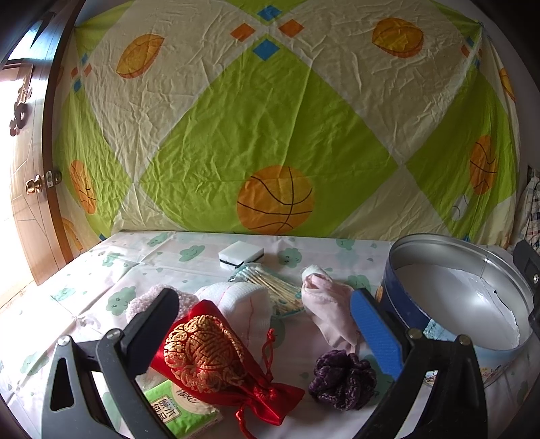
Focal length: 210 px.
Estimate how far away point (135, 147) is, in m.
0.363
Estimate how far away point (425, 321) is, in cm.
12.0
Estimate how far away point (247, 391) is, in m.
0.112
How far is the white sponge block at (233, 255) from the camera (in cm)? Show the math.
Physical size ≈ 7.0 cm
Endpoints: (219, 261), (259, 246)
Apparent size = sqrt((259 - 219)^2 + (261 - 246)^2) = 43 px
Depth = focal length * physical size / apparent size = 210 * 7.0 / 43 = 34.2 cm
